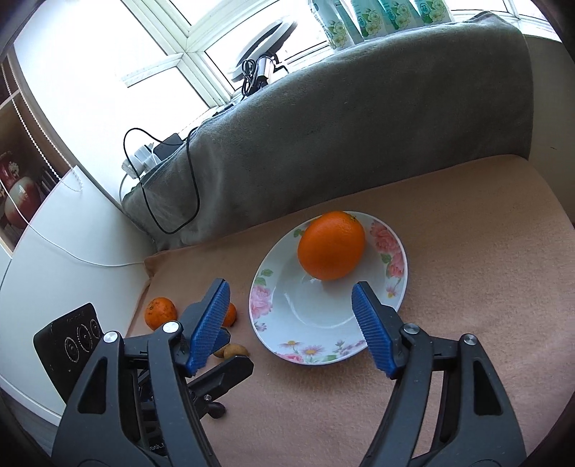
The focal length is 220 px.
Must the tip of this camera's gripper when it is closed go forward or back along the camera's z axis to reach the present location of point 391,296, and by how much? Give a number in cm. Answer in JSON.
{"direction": "forward", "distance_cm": 4.0}

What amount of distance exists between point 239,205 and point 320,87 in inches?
8.04

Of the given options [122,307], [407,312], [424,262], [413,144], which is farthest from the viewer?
[122,307]

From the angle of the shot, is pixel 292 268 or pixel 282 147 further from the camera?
pixel 292 268

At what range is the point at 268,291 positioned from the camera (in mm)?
259

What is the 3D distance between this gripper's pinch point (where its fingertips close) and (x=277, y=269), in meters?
0.150

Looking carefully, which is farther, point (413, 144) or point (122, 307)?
point (122, 307)

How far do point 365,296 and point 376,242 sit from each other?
135mm

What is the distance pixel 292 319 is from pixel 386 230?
0.452 ft

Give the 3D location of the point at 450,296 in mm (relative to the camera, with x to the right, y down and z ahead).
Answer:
(149, 64, 156)

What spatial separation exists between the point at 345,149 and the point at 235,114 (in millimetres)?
139

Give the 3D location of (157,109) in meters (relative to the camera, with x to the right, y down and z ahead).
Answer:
(-0.519, -0.465, 0.676)

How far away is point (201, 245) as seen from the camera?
0.449 metres

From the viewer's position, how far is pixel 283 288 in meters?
0.262

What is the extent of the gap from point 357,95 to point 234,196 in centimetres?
21.4

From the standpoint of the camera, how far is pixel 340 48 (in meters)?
0.279

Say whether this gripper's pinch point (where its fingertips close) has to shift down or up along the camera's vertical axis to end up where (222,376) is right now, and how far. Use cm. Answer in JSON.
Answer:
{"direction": "down", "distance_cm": 5.5}

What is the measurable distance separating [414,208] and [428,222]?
26 millimetres

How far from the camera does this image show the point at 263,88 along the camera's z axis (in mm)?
225

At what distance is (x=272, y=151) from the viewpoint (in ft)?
0.840

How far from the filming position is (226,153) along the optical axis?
26.6cm

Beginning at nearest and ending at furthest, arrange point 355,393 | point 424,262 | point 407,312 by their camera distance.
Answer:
point 355,393 → point 407,312 → point 424,262

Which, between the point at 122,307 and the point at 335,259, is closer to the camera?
the point at 335,259

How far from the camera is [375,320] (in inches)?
3.18

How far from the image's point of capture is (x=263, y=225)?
364 millimetres

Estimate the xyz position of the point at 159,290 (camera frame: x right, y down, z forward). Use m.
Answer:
(-0.315, 0.154, 0.460)

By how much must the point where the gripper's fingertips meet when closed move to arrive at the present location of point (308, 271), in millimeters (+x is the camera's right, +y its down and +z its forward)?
(19, 8, 90)
